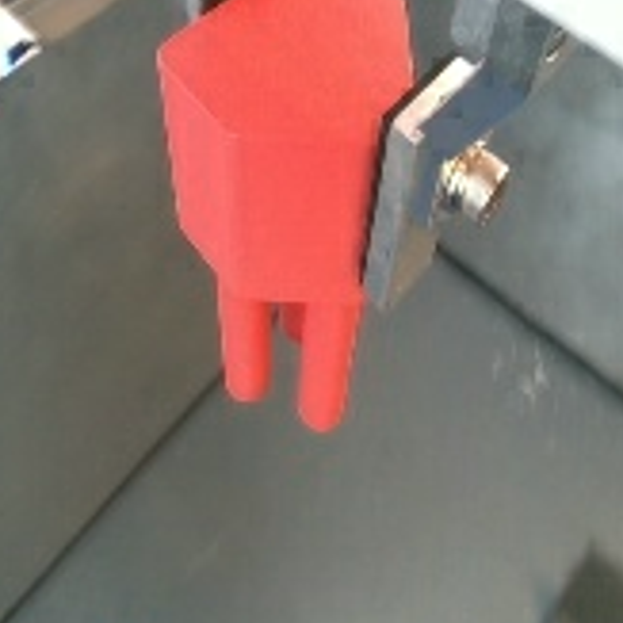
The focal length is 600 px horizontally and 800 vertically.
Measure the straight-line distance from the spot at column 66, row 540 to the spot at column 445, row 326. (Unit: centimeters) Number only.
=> 30.8
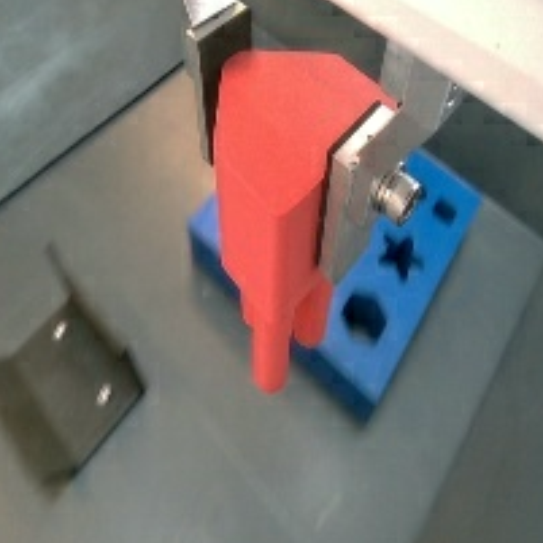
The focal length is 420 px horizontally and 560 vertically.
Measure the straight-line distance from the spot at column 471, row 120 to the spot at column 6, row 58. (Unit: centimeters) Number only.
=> 56.3
